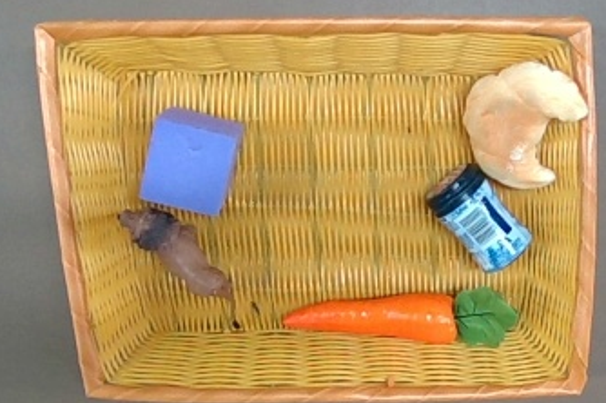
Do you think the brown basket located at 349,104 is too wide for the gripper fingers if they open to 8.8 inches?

yes

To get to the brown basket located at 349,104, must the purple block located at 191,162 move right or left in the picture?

right

